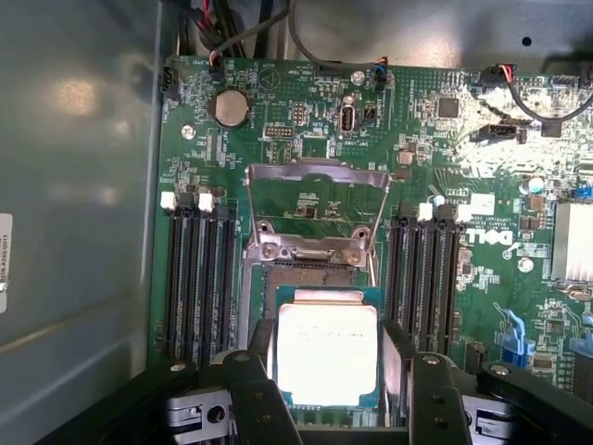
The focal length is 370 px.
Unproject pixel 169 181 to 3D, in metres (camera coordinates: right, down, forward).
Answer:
(-0.073, -0.026, 0.209)

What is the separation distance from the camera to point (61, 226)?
5.25 inches

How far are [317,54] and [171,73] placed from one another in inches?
3.36

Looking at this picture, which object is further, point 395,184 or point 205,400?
point 395,184

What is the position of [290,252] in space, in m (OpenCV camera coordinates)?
(-0.003, 0.014, 0.200)

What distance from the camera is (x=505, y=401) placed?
0.092m

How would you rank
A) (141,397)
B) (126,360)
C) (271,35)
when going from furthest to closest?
(271,35) → (126,360) → (141,397)

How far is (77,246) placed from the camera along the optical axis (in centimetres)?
14.4

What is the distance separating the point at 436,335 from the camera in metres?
0.201

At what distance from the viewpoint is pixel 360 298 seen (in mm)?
150

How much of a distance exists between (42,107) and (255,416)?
119 mm

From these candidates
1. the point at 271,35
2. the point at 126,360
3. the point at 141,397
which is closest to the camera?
the point at 141,397

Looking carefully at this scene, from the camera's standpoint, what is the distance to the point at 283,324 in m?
0.143

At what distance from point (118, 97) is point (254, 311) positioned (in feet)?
0.421

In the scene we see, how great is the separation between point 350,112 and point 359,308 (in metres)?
0.106

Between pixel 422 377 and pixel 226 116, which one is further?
pixel 226 116

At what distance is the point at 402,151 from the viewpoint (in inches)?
8.02

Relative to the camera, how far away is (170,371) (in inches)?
3.93

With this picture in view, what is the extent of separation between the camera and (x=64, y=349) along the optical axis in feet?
0.457

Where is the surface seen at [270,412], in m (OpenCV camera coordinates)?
(-0.006, 0.040, 0.079)

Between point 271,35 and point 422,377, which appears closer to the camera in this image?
point 422,377

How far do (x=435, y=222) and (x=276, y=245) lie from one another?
0.280ft

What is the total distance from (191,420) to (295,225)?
12.6 centimetres
